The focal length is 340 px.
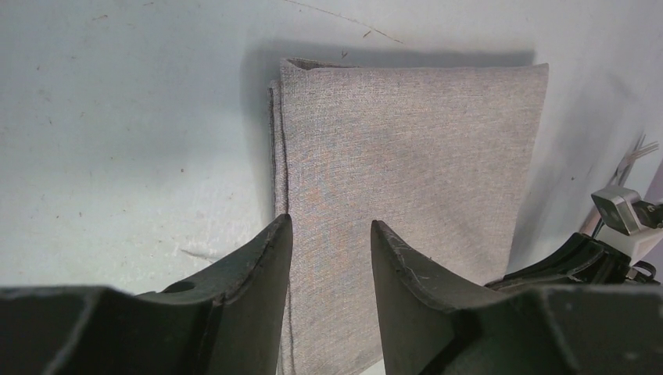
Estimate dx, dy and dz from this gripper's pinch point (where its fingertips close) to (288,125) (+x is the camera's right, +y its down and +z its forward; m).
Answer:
(-0.022, -0.051, 0.027)

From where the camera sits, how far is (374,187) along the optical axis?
22.7cm

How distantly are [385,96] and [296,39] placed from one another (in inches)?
2.52

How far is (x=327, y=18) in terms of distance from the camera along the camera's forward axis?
0.574ft

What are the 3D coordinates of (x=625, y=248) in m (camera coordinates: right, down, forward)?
(0.279, 0.056, 0.318)

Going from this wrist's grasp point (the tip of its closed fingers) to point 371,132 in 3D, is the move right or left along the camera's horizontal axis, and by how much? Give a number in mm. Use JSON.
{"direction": "right", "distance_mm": 25}

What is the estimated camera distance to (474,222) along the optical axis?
1.003ft

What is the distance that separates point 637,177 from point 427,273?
693mm

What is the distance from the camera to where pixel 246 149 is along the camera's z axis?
174 mm

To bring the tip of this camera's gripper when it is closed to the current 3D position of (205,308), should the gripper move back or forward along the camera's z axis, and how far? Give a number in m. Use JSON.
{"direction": "back", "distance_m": 0.096}

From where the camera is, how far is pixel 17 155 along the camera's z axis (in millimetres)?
125

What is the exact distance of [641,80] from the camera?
0.44 metres

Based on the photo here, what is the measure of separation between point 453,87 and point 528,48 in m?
0.11

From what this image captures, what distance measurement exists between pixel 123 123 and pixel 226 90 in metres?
0.05

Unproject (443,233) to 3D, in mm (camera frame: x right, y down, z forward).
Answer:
(95, 39, 288)

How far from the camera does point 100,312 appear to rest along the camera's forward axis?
0.112 feet

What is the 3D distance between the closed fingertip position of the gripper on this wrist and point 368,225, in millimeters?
92

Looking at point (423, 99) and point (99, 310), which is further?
point (423, 99)

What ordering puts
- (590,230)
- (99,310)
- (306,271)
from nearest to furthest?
(99,310) → (306,271) → (590,230)

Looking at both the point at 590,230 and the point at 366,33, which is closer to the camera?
the point at 366,33

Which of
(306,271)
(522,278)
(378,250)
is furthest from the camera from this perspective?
(522,278)

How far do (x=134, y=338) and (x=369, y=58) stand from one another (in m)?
0.19

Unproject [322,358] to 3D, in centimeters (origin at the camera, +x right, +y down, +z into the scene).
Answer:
(-0.8, 13.2, 26.1)

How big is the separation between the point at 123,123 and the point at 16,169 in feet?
0.13

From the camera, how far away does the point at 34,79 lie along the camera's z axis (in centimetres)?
12.1

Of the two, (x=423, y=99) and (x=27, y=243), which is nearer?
(x=27, y=243)

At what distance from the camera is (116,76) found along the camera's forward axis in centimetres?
13.4
